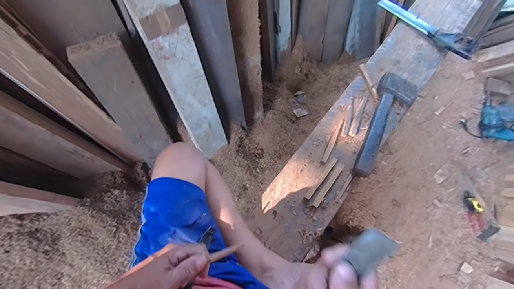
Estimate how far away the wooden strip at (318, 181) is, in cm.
66.9
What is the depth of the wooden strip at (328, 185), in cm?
66.0
